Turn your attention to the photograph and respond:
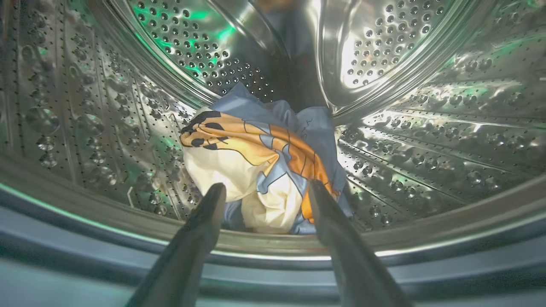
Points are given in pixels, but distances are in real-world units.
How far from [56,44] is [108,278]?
26.2 centimetres

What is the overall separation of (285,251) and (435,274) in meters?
0.105

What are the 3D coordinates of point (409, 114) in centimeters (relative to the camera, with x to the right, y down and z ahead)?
(19.8, -4.9, 29.1)

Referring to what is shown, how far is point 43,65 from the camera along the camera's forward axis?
0.205 metres

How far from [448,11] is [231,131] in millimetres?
304

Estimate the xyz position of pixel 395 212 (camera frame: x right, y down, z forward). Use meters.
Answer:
(0.147, 0.076, 0.239)

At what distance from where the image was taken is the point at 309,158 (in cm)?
23.5

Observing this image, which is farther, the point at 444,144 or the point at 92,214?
the point at 444,144

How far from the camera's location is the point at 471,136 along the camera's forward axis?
0.219 metres

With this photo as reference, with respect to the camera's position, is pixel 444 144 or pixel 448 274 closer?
pixel 448 274

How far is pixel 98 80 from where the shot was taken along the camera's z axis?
259 mm

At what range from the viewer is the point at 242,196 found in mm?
227

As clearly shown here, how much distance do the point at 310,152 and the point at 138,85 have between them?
0.272 m

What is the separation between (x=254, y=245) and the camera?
0.608 feet

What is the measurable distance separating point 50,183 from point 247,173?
0.156 metres

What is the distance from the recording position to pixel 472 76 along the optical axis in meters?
0.230

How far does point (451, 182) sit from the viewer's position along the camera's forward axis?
217mm

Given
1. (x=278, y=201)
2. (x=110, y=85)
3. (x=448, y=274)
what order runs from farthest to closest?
(x=110, y=85)
(x=278, y=201)
(x=448, y=274)

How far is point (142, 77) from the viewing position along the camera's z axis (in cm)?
31.6

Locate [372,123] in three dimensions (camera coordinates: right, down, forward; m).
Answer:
(0.164, -0.039, 0.331)

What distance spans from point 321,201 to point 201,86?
0.348 m

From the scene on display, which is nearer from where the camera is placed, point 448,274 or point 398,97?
point 448,274

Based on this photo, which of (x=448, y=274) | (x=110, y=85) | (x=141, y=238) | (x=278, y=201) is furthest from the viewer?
(x=110, y=85)
